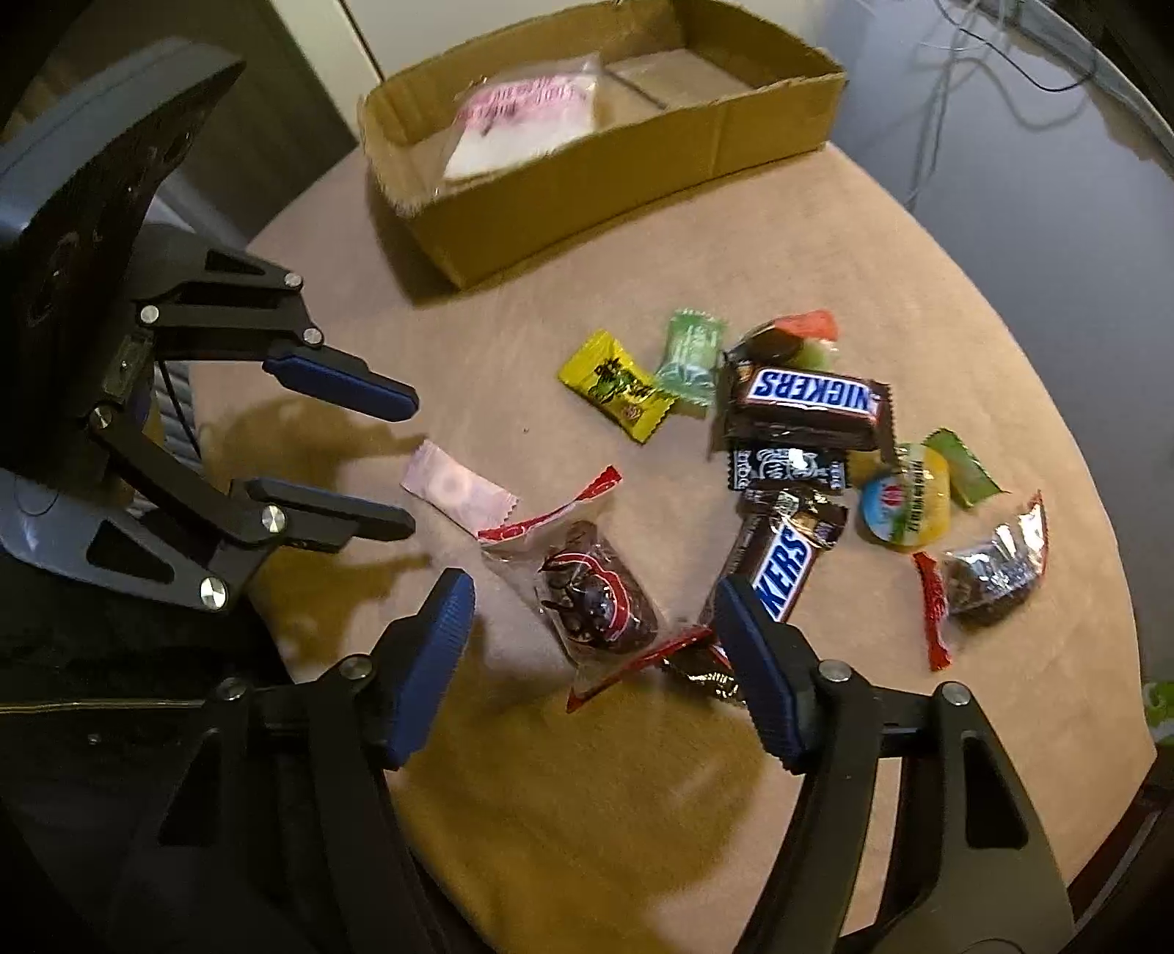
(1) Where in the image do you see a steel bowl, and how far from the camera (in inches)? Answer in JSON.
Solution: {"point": null, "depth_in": null}
(2) the green candy @ x=690, y=352, width
Use inches. Answer in JSON.
Solution: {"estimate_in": 0.9}
(3) Where in the image can you see the cardboard box? Answer in JSON.
Solution: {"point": [587, 183]}
